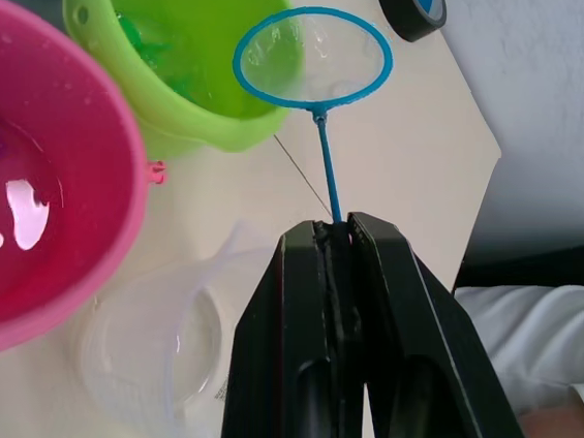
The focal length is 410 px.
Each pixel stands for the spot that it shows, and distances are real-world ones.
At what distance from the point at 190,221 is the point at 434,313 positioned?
208 mm

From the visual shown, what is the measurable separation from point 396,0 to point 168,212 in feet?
1.245

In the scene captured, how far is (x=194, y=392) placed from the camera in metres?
0.232

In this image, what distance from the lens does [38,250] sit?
0.603 ft

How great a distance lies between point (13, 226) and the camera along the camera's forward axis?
181 millimetres

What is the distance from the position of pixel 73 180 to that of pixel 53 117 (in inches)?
1.13

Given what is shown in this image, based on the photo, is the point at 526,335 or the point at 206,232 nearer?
the point at 206,232

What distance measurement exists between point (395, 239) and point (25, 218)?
0.580 feet

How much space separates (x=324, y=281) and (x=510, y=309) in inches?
24.67

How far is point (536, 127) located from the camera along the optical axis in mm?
633

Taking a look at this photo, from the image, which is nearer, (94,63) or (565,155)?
(94,63)

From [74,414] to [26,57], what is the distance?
6.23 inches

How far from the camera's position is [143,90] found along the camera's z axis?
16.4cm

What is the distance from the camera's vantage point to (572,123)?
600 mm

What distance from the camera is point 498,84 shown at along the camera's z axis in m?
0.616

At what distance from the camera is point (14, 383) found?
0.595 feet

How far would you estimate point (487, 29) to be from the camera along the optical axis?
1.861ft

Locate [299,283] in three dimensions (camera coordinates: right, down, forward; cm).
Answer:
(0.1, 1.0, 6.6)

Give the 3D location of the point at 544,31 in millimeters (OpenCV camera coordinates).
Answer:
(349, -259, 532)

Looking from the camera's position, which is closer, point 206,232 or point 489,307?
point 206,232

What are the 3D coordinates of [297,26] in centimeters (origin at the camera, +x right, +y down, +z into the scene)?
(0.3, -10.1, 20.8)

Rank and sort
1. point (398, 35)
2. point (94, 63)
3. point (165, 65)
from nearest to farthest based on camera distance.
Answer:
point (94, 63) < point (165, 65) < point (398, 35)

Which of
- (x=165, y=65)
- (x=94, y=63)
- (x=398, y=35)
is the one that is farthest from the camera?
(x=398, y=35)
